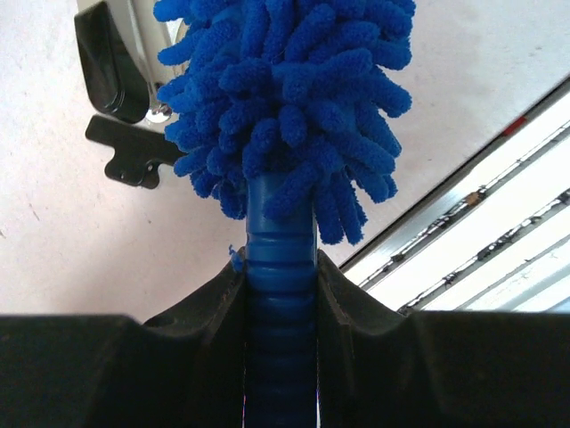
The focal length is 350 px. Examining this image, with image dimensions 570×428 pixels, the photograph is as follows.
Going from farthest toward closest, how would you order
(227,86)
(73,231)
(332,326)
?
(73,231) → (227,86) → (332,326)

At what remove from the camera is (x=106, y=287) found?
1.022 ft

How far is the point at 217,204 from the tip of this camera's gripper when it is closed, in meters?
0.12

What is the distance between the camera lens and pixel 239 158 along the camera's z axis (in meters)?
0.12

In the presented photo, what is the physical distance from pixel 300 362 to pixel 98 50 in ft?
0.67

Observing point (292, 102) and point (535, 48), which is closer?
point (292, 102)

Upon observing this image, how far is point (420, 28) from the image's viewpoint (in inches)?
7.65

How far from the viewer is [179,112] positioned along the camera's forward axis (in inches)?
4.72

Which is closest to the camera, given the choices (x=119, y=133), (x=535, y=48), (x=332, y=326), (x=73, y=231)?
(x=332, y=326)

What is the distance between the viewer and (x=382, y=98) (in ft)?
0.36

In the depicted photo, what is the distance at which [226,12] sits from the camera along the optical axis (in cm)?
11.4

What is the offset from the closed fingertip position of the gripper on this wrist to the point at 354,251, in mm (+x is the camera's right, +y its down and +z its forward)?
(47, 7, 82)

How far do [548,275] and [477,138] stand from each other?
0.09 meters

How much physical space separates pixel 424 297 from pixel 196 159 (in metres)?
0.17

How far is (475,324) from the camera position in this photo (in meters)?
0.03

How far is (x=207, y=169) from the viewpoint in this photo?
126 millimetres

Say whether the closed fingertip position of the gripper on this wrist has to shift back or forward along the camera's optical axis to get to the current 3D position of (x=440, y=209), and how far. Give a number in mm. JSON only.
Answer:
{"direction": "forward", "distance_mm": 59}

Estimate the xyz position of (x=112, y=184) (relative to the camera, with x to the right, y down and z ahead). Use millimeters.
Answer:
(-142, -24, 287)

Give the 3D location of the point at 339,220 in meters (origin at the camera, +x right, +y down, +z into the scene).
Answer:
(0.018, 0.002, 0.118)

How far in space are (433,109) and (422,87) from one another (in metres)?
0.01

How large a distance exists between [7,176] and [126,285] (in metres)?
0.16

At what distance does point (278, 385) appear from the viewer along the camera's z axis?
0.370 feet

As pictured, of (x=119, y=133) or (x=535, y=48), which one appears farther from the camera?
(x=119, y=133)

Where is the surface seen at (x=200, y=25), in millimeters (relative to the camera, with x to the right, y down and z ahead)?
(-30, -66, 122)

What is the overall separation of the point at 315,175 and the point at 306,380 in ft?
0.22

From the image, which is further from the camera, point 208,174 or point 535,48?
point 535,48

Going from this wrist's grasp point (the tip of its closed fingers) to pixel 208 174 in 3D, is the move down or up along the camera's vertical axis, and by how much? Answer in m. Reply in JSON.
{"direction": "up", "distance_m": 0.032}
